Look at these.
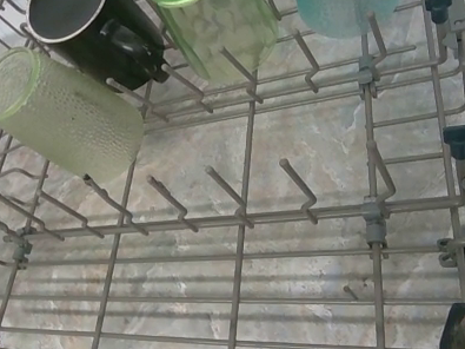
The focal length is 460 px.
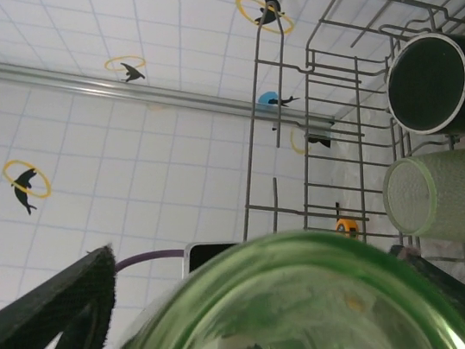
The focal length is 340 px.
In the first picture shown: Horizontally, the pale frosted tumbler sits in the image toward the left.
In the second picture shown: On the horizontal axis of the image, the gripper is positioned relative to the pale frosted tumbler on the left.
